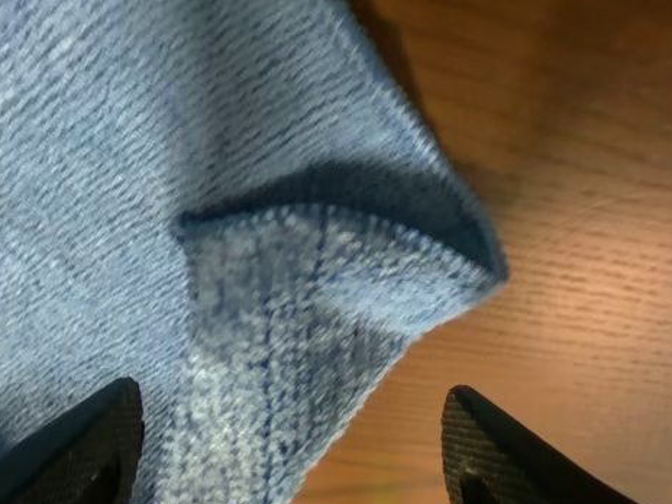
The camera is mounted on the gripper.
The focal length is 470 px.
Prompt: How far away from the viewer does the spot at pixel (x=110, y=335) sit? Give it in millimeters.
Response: about 119 mm

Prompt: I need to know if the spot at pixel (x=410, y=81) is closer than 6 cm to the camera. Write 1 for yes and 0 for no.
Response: 0

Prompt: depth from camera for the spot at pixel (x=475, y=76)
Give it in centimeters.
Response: about 9.1 cm

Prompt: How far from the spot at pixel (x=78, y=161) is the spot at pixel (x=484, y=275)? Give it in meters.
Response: about 0.089 m

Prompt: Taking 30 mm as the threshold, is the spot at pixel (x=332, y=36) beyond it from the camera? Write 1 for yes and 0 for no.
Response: 1

